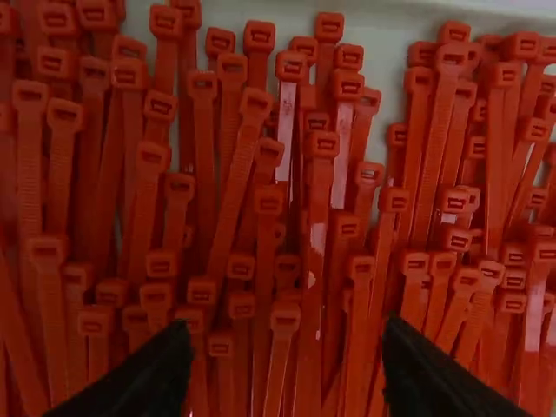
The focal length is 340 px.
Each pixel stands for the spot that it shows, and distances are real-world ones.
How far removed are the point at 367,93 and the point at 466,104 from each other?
35 millimetres

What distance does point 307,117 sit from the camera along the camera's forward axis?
11.2cm

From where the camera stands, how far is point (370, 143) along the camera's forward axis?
0.405 feet

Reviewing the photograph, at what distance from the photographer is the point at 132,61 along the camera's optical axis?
0.096 m

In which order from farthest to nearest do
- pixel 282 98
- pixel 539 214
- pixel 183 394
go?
pixel 539 214 → pixel 282 98 → pixel 183 394

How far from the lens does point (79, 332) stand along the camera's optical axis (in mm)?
101

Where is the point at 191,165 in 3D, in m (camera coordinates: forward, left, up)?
(0.111, 0.031, 0.015)

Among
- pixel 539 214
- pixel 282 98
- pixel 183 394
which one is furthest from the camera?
pixel 539 214

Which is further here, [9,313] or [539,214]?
[539,214]

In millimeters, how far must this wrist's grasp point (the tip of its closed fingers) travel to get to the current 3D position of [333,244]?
35

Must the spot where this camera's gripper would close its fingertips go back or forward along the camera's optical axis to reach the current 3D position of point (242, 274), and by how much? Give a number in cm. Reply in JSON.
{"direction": "forward", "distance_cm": 1.8}

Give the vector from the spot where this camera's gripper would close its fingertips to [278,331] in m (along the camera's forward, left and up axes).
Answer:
(0.015, 0.003, -0.004)

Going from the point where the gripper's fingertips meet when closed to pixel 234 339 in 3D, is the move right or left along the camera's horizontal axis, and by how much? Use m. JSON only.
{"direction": "left", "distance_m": 0.018}

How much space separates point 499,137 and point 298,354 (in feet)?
0.347

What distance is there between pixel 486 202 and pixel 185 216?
0.350ft

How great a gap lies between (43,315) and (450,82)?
151 mm

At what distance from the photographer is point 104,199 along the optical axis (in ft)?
0.344

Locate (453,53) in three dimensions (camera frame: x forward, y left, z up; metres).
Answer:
(0.112, -0.056, 0.053)

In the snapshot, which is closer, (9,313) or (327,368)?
(9,313)

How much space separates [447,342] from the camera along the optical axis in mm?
126

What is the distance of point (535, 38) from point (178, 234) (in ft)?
0.454

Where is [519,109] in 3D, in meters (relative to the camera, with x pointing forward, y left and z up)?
(0.124, -0.086, 0.038)

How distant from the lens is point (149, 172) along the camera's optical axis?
10.3 centimetres

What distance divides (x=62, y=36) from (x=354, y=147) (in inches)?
3.74

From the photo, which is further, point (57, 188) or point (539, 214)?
point (539, 214)

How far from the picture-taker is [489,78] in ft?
0.385

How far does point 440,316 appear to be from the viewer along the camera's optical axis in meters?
0.124
